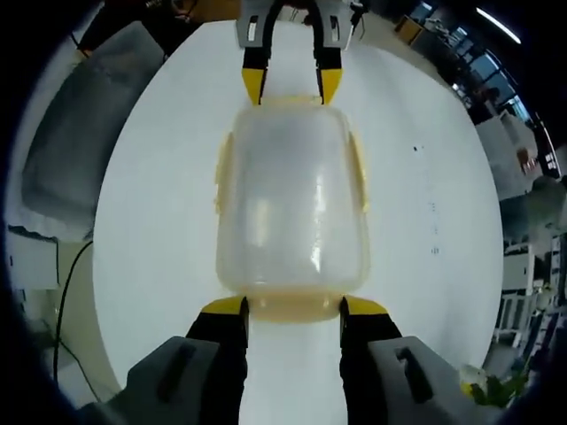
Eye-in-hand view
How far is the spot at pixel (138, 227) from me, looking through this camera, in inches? 7.8 inches
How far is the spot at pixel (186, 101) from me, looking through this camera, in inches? 9.7 inches
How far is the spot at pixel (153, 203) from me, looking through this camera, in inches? 8.2 inches
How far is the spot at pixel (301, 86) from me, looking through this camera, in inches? 11.5 inches
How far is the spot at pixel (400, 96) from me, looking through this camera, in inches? 13.9 inches
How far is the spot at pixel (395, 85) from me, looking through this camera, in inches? 14.4 inches
